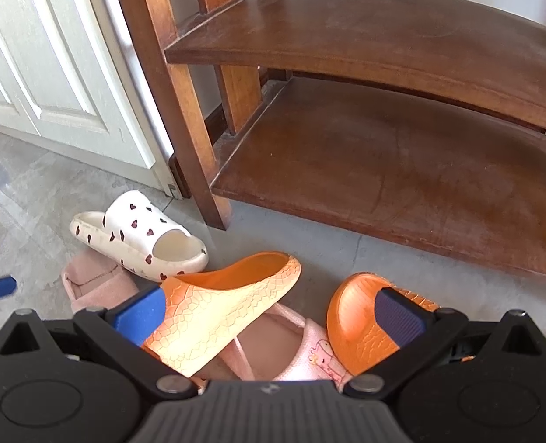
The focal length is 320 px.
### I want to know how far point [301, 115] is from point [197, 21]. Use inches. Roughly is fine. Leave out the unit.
9

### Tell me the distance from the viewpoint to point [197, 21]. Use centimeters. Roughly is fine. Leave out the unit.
30

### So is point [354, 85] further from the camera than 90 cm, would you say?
No

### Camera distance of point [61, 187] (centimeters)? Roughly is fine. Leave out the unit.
60

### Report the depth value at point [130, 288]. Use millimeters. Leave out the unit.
382

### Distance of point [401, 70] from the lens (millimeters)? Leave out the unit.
192

